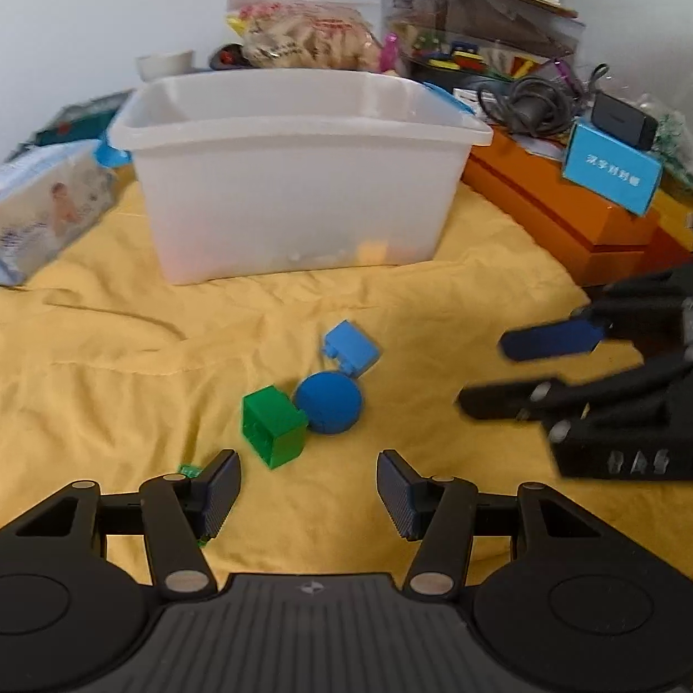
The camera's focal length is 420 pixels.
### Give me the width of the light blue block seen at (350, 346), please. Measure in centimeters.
The estimated width of the light blue block seen at (350, 346) is 3.5 centimeters.

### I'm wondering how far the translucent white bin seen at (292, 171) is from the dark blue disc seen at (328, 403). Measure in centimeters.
Measured point to point, the dark blue disc seen at (328, 403) and the translucent white bin seen at (292, 171) are 15.7 centimeters apart.

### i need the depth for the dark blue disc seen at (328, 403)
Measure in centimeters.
The distance between the lens and the dark blue disc seen at (328, 403) is 24.3 centimeters.

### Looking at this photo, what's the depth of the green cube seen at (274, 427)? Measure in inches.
The green cube seen at (274, 427) lies at roughly 8.1 inches from the camera.

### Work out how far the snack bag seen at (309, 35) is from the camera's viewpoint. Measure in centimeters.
The z-distance from the camera to the snack bag seen at (309, 35) is 48.4 centimeters.

